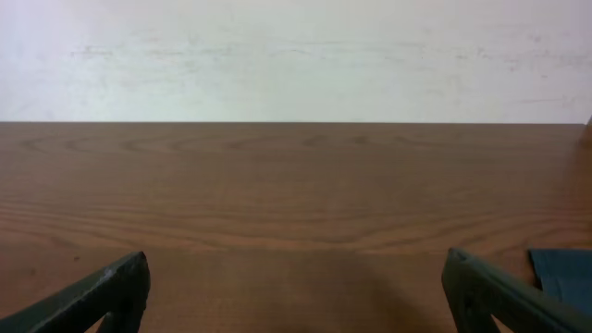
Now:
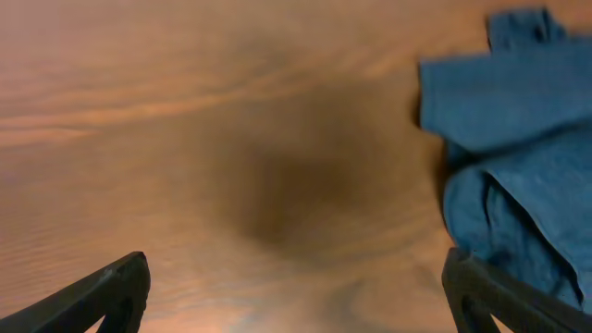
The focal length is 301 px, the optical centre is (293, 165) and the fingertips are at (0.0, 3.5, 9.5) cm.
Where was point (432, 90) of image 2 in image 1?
[549, 273]
